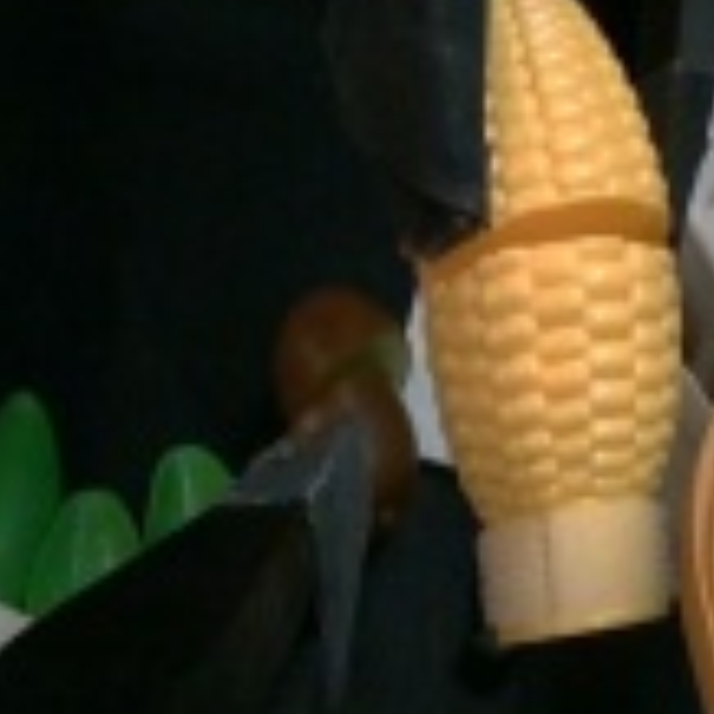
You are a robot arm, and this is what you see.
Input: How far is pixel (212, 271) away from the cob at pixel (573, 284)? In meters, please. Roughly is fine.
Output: Roughly 0.23 m
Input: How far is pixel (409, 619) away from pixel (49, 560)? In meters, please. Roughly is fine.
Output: Roughly 0.10 m
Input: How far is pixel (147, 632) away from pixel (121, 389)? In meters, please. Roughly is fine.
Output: Roughly 0.24 m
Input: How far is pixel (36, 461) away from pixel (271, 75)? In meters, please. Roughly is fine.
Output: Roughly 0.16 m
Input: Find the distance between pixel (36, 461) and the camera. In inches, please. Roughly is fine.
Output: Roughly 12 in
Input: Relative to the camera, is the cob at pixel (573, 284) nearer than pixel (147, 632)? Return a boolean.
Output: False
